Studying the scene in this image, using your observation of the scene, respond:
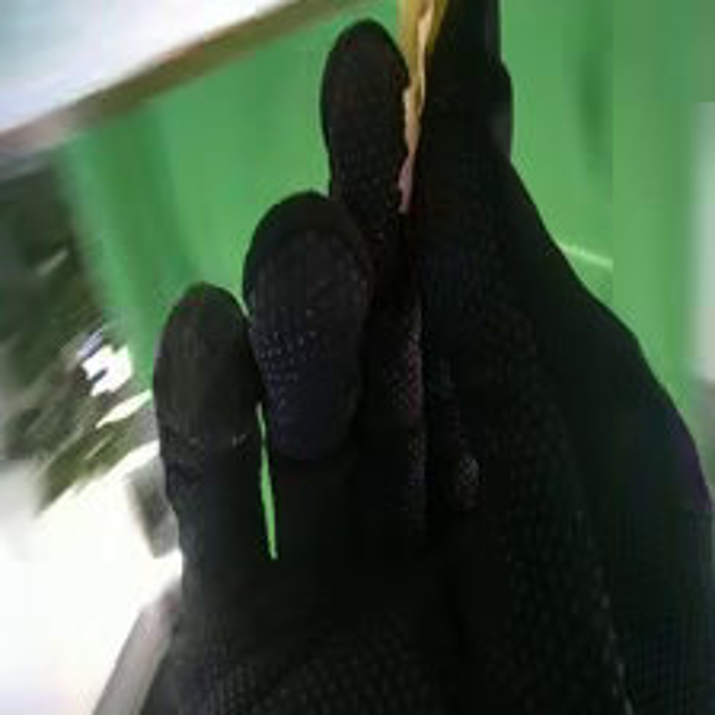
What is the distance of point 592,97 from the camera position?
109.8 centimetres

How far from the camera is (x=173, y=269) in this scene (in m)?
1.175

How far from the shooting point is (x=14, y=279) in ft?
7.397

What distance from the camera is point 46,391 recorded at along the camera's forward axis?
2408mm

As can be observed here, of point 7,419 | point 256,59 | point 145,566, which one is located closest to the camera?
point 256,59

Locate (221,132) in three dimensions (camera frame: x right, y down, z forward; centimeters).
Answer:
(-43.5, -39.2, 112.4)

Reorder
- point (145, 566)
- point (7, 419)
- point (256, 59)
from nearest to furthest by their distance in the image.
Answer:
point (256, 59) → point (7, 419) → point (145, 566)

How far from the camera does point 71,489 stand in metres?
2.501

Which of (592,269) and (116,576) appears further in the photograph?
(116,576)

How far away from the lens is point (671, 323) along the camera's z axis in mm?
1239

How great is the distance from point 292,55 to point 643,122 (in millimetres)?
1099

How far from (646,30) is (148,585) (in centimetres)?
419.0

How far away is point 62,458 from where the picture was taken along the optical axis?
8.088 feet

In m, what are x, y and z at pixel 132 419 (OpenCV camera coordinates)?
(-1.710, 0.273, 2.681)

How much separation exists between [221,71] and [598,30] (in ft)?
3.726

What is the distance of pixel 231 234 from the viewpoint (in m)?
1.173

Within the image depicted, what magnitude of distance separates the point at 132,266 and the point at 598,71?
4.900 feet

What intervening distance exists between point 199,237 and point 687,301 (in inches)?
64.95

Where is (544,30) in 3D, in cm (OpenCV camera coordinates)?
(54.5, -54.3, 106.4)

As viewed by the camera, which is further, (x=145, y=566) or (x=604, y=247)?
(x=145, y=566)

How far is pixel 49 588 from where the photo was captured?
251.8 centimetres

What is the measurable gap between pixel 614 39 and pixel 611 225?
315 millimetres
